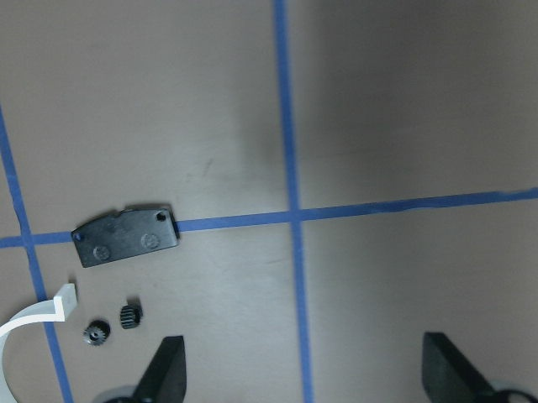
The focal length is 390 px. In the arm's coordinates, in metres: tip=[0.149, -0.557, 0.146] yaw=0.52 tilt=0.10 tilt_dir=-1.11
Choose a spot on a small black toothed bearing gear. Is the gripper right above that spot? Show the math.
Small black toothed bearing gear: at (131, 312)
Spot straight below the gripper: (287, 223)
Error right in the picture ≈ -0.141 m
Error up in the picture ≈ -0.078 m
Picture right, in the arm's axes = (cos(yaw), sin(yaw)) = (cos(0.52), sin(0.52)) = (0.868, 0.497)
Picture up, in the arm's axes = (-sin(yaw), cos(yaw)) = (-0.497, 0.868)
Move = error right × picture right + error up × picture up = -0.141 × (0.868, 0.497) + (-0.078) × (-0.497, 0.868) = (-0.084, -0.138) m
Goal = tip + move = (0.149, -0.557) + (-0.084, -0.138) = (0.065, -0.695) m
Distance to move = √((-0.084)² + (-0.138)²) = 0.162 m
Lined up (within 0.02 m)? 0.162 ≥ 0.02, so no
